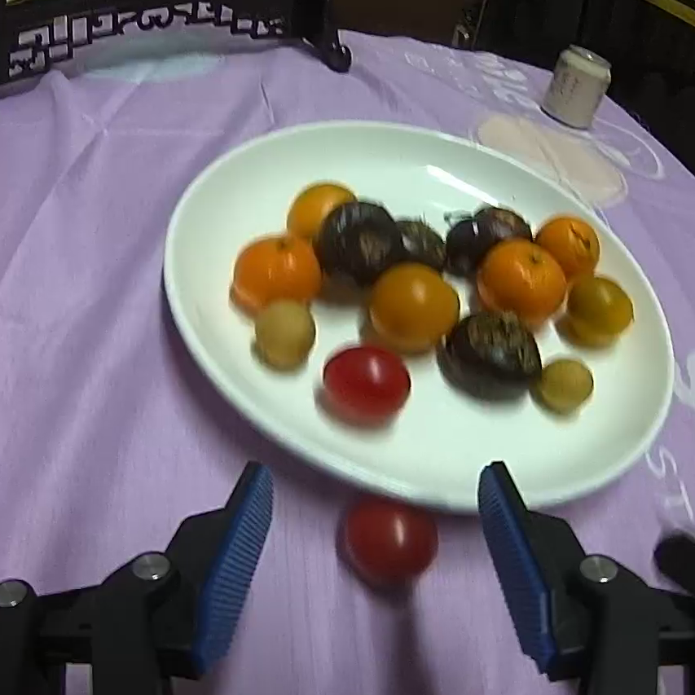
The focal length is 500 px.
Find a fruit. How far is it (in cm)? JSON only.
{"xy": [412, 302], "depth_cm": 20.1}
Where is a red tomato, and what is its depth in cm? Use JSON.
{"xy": [367, 380], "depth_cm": 17.9}
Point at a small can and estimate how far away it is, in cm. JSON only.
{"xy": [579, 81], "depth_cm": 46.7}
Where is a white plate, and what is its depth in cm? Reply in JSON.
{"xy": [430, 457], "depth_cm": 18.8}
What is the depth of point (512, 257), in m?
0.232
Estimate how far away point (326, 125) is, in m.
0.287
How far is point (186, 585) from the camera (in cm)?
7.4
